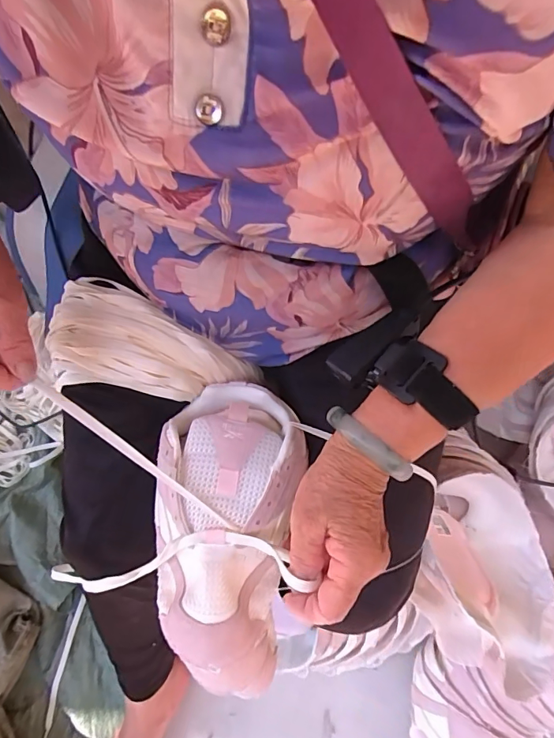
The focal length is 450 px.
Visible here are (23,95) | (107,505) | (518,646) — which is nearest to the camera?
(23,95)

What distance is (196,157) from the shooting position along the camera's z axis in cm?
21.4

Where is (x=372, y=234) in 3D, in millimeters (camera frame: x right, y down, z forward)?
(49, -71, 251)

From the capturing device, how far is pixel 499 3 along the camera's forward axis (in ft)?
0.543

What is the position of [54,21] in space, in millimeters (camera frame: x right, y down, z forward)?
(-96, -148, 192)

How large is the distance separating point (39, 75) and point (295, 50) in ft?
0.385

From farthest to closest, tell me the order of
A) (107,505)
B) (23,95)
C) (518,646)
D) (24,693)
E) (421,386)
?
(24,693), (518,646), (107,505), (421,386), (23,95)

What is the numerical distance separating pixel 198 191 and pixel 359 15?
0.346 feet

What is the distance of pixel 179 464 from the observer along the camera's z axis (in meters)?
0.343

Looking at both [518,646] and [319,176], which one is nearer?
[319,176]

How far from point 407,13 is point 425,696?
70.5 cm

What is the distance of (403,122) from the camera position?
0.202m

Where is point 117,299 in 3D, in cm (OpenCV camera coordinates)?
(-13.8, -5.8, 37.5)

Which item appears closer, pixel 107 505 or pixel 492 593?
pixel 107 505

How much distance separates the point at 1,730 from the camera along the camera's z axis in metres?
0.538

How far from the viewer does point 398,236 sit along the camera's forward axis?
0.841 feet

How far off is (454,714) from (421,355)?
51.6cm

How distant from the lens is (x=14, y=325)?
0.980ft

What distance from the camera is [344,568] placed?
265mm

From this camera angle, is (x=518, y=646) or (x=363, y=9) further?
(x=518, y=646)

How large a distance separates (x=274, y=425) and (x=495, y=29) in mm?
294

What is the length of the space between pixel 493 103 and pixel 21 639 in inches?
29.46

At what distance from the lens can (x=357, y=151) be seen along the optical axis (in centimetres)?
21.4
